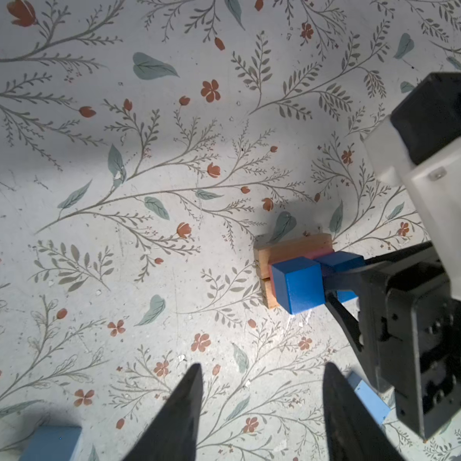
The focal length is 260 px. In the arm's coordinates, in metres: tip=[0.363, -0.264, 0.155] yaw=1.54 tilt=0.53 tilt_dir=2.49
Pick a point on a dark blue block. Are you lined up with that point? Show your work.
Dark blue block: at (296, 274)
Where the gripper would land: (207, 286)
Error right in the picture: about 0.055 m
Error up in the picture: about 0.018 m
Picture right, in the arm's axes = (cos(yaw), sin(yaw)) = (cos(1.54), sin(1.54)) = (0.031, 1.000)
Picture up, in the arm's axes = (-sin(yaw), cos(yaw)) = (-1.000, 0.031)
Move = error right * picture right + error up * picture up = 0.055 * (0.031, 1.000) + 0.018 * (-1.000, 0.031) = (-0.016, 0.056) m
Target = tip + move = (0.363, -0.264) + (-0.016, 0.056) = (0.347, -0.208) m
Length of the move = sqrt((-0.016)^2 + 0.056^2) = 0.058 m
Lined up (within 0.02 m)? 0.058 >= 0.02, so no
